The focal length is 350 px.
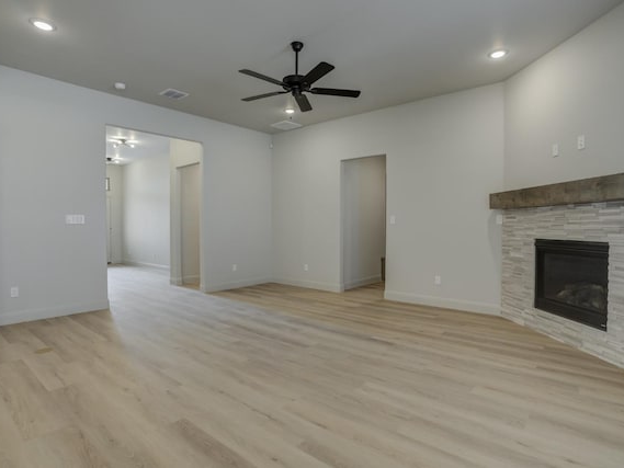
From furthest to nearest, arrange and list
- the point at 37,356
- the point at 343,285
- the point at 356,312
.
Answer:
the point at 343,285 > the point at 356,312 > the point at 37,356

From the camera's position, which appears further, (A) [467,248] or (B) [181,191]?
(B) [181,191]

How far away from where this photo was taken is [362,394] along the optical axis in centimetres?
240

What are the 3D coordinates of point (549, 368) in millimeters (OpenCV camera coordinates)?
(1937, 1097, 2784)

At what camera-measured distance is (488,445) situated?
1.82m

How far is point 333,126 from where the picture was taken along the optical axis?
6076 millimetres

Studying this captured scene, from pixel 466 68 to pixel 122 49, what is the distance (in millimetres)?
3767

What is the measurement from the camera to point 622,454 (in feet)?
5.71

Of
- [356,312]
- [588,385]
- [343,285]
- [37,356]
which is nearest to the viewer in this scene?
[588,385]

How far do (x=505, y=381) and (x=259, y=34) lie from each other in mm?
3656

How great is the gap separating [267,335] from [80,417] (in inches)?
70.9

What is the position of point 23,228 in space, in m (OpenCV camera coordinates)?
(-3.43, -0.07, 4.19)

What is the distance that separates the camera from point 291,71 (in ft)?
13.6

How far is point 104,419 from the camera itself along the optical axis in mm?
2097

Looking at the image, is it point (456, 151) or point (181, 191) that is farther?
point (181, 191)

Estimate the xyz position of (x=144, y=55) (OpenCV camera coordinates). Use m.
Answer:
(-1.80, -1.92, 3.75)

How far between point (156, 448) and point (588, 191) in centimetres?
372

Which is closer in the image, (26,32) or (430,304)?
(26,32)

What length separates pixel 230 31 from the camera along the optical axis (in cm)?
327

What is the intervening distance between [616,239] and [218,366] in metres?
3.48

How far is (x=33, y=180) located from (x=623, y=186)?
19.7 ft

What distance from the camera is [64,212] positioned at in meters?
4.50

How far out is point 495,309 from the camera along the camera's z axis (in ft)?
14.5
